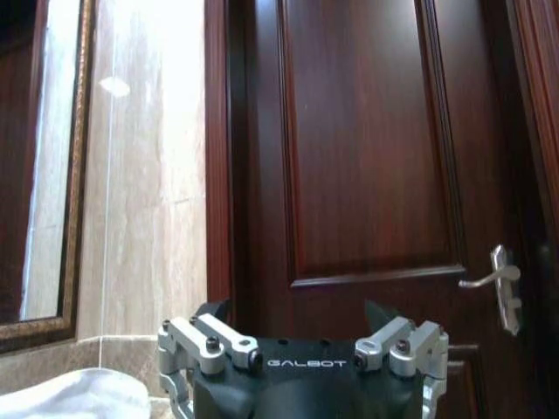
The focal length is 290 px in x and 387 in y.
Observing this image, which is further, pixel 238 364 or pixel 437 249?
pixel 437 249

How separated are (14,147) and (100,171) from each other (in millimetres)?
646

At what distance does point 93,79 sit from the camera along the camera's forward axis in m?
0.896

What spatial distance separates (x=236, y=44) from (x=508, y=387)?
0.957m

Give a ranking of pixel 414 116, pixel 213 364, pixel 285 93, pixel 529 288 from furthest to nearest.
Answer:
pixel 285 93 > pixel 414 116 > pixel 529 288 > pixel 213 364

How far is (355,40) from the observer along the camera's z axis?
824 millimetres

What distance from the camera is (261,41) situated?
922mm

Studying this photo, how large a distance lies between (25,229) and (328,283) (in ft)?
3.407

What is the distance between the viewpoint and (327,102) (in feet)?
2.710

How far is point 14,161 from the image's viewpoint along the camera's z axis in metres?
1.191

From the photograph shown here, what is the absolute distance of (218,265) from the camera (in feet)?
2.365

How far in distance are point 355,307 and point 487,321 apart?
0.288 meters

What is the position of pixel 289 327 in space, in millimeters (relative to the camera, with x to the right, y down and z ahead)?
(15, 229, 765)

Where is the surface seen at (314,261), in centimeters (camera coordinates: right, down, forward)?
(8.2, 9.6, 77.6)

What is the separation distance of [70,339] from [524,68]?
3.821 feet

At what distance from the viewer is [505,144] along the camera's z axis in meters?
0.651

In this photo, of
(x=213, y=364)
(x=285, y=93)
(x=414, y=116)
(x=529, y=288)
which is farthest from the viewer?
(x=285, y=93)

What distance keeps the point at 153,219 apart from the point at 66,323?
0.933 ft

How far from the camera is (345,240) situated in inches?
29.82

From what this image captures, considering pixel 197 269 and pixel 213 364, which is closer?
pixel 213 364

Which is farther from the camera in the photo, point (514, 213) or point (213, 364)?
point (514, 213)

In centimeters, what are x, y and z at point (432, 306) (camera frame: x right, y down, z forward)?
(35.1, 16.3, 66.7)

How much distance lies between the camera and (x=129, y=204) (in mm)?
868
